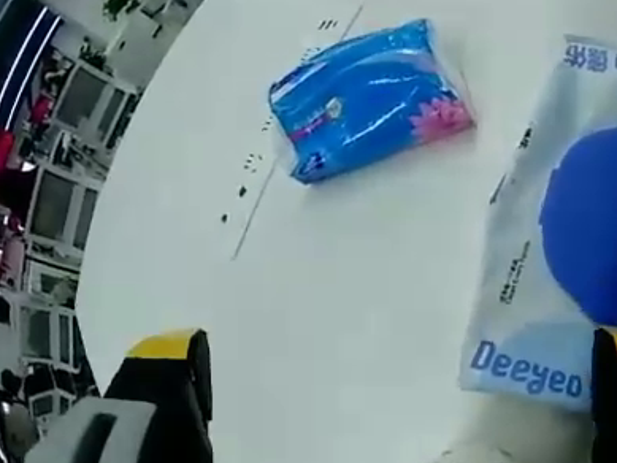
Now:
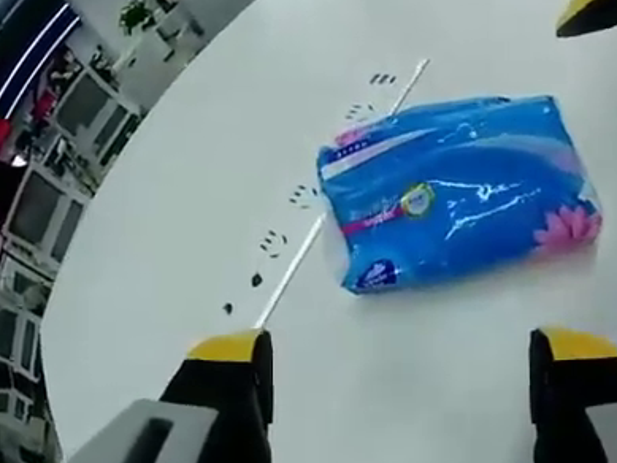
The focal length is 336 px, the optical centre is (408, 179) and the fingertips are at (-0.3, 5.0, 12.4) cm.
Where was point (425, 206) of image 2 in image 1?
[339, 112]
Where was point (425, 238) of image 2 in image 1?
[344, 134]
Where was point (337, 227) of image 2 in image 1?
[285, 136]
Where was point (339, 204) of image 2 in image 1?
[284, 119]
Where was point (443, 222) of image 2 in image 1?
[353, 120]
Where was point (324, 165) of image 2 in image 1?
[272, 94]
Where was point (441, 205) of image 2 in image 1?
[351, 109]
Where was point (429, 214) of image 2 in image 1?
[344, 117]
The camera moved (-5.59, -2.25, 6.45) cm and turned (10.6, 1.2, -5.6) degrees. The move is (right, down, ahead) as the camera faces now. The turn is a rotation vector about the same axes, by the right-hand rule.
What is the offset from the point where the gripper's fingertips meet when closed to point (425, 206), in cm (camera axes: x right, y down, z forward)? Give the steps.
Match in image 1: (339, 112)
Lens distortion: small
Without the rotation = (339, 112) rotated by (-10.6, -1.2, 5.6) degrees = (337, 168)
Disparity in x = 337 − 425 = -88 px
Pixels from centre = 337 − 408 = -71 px
Depth = (focal length × move right − pixels from centre × move ahead) ÷ disparity = (336 × (-5.59) − (-71) × 6.45) ÷ (-88) = (-1878.24 − (-457.95)) ÷ (-88) = -1420.29 ÷ (-88) = 16.1 cm
Right of the camera = (x − centre x) × depth ÷ focal length = (425 − 408) × 16.1 ÷ 336 = 0.8 cm
Down from the camera = (y − centre y) × depth ÷ focal length = (206 − 179) × 16.1 ÷ 336 = 1.3 cm
From the fingertips = (right, down, depth) − fingertips = (0.8, 1.3, 16.1) − (-0.3, 5.0, 12.4) = (1.1, -3.7, 3.7) cm
Would closing now pinch that exact spot? no
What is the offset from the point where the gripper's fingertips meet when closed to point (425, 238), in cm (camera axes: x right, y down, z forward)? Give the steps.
Match in image 1: (344, 134)
Lens distortion: small
Without the rotation = (344, 134) rotated by (-10.6, -1.2, 5.6) degrees = (339, 190)
Disparity in x = 339 − 425 = -86 px
Pixels from centre = 339 − 408 = -69 px
Depth = (focal length × move right − pixels from centre × move ahead) ÷ disparity = (336 × (-5.59) − (-69) × 6.45) ÷ (-86) = (-1878.24 − (-445.05)) ÷ (-86) = -1433.19 ÷ (-86) = 16.7 cm
Right of the camera = (x − centre x) × depth ÷ focal length = (425 − 408) × 16.7 ÷ 336 = 0.8 cm
Down from the camera = (y − centre y) × depth ÷ focal length = (238 − 179) × 16.7 ÷ 336 = 2.9 cm
From the fingertips = (right, down, depth) − fingertips = (0.8, 2.9, 16.7) − (-0.3, 5.0, 12.4) = (1.1, -2.1, 4.3) cm
Would closing now pinch that exact spot? no
